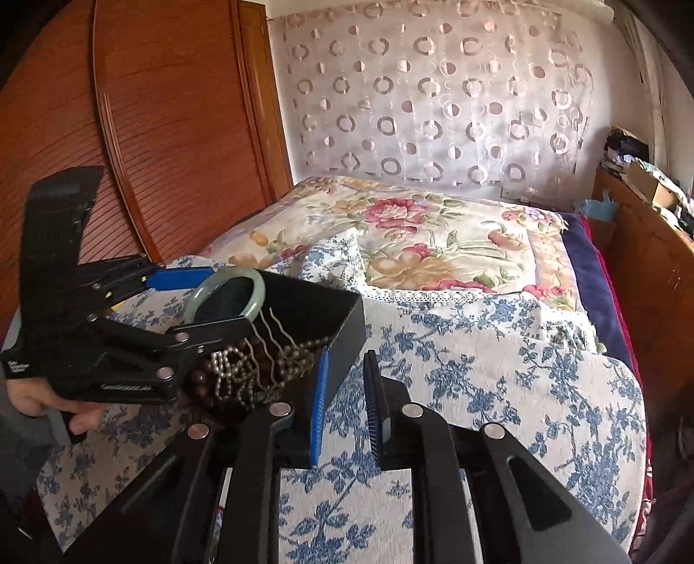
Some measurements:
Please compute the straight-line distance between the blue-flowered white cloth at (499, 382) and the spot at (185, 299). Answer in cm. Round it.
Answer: 37 cm
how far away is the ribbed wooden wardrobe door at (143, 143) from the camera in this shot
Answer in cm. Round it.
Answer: 61 cm
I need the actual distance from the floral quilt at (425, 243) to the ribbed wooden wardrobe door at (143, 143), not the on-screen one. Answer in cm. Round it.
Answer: 105 cm
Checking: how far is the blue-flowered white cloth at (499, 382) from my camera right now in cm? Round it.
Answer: 18 cm
